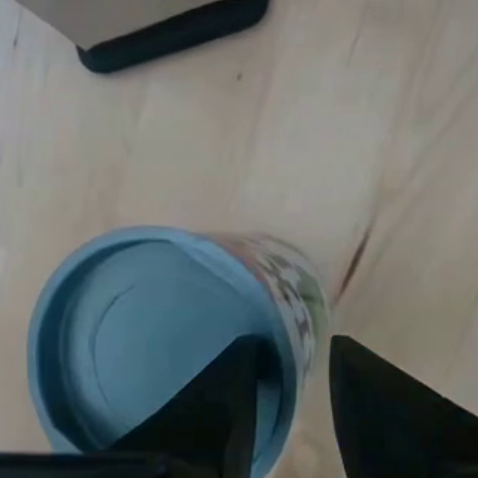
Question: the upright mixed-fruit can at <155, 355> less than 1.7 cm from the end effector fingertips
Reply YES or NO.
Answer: NO

